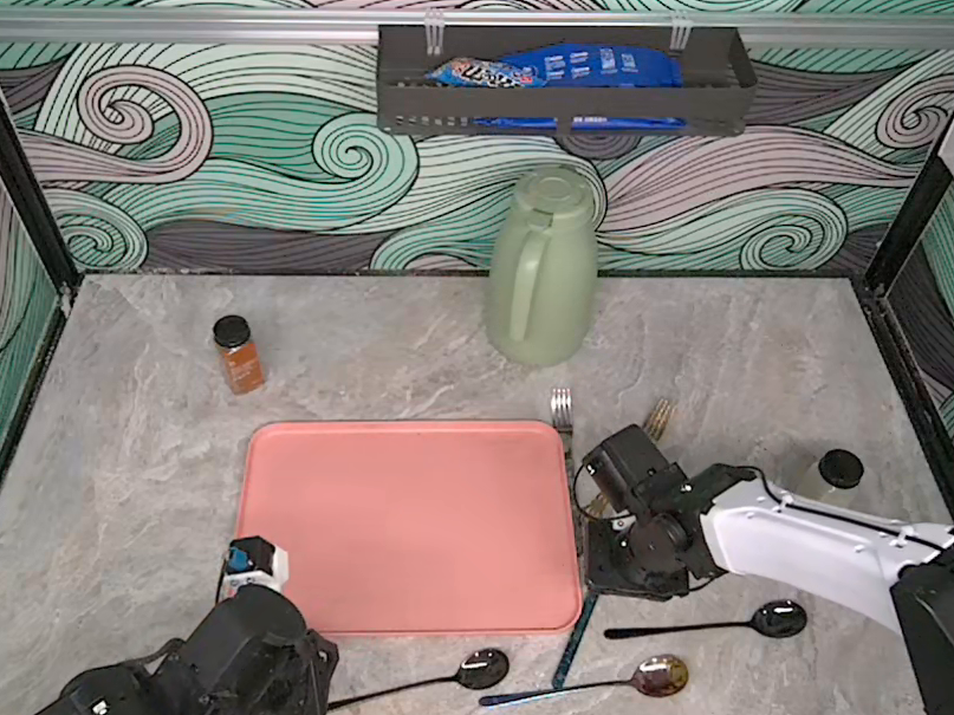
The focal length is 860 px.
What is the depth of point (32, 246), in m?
1.195
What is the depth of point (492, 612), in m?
0.908
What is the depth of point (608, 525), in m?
0.846
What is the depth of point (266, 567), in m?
0.708
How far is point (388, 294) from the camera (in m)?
1.219
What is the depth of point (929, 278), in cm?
117.5
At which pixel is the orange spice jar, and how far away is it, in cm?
(244, 368), 106.3 cm
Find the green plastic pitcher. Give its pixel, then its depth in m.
(544, 273), 0.977 m
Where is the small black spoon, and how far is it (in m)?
(777, 621), 0.873 m
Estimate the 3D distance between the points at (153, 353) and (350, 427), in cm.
29.3
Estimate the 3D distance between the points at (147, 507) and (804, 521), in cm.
72.0
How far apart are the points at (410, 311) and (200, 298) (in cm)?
29.9
